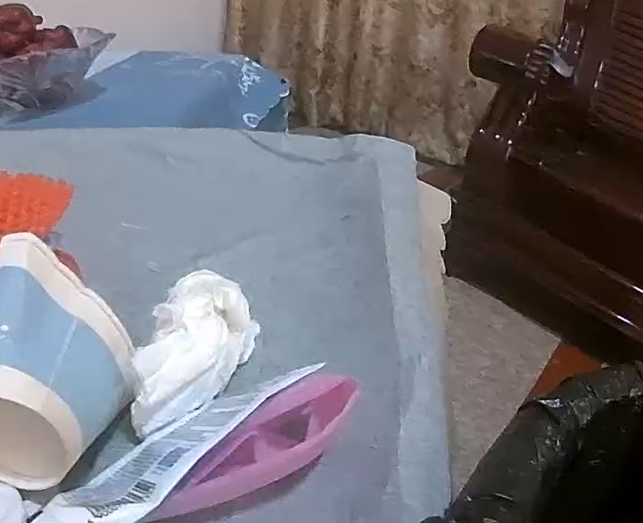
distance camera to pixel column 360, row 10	2.133 m
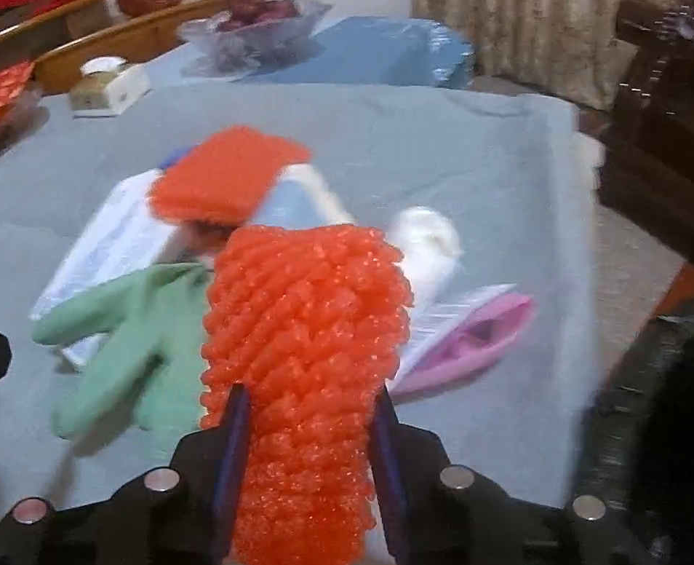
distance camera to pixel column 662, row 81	0.923 m
